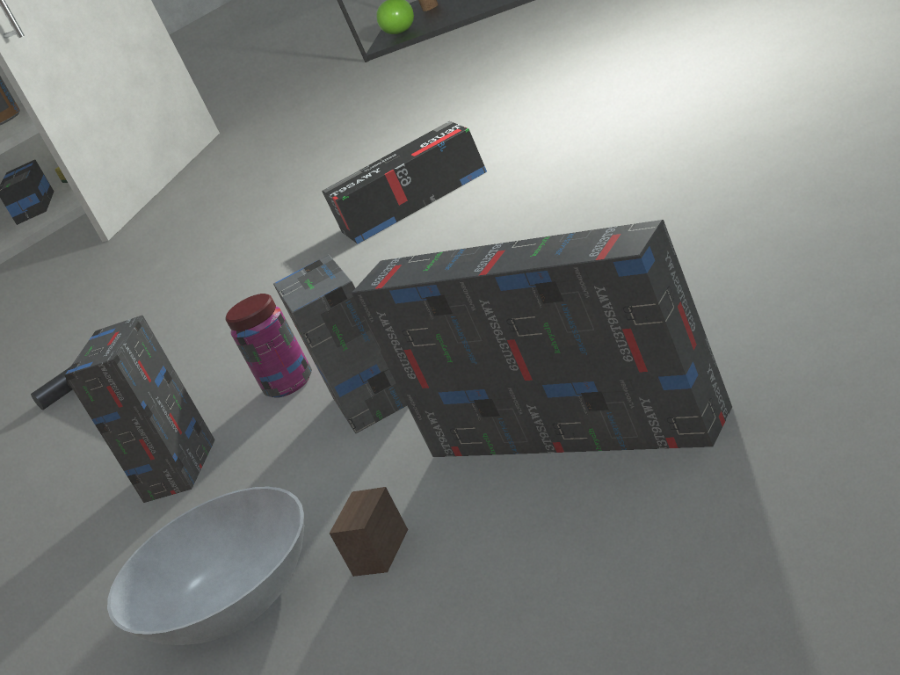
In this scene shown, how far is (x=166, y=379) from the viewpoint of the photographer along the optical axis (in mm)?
1434

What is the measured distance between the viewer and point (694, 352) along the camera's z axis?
3.604ft

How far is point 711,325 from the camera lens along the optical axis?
128.1 cm

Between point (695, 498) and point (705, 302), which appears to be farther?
point (705, 302)

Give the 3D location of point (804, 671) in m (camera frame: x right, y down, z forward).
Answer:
(0.227, 0.214, 0.866)

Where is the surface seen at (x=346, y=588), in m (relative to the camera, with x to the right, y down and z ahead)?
(-0.088, 0.213, 1.150)

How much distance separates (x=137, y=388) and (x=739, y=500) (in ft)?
2.095

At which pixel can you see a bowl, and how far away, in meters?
[210,568], 1.247 meters

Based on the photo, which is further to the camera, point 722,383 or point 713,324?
point 713,324

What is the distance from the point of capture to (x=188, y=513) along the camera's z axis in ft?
4.133

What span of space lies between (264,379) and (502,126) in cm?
69.0

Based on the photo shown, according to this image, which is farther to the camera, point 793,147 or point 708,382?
point 793,147

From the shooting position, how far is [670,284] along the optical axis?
3.516 feet

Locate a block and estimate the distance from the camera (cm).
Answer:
(369, 532), 113.2 cm

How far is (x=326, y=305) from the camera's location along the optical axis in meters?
1.324

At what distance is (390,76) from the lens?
2.523 metres

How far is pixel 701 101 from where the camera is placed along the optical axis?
5.854ft

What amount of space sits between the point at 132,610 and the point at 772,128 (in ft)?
3.051

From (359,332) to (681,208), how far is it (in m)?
0.421
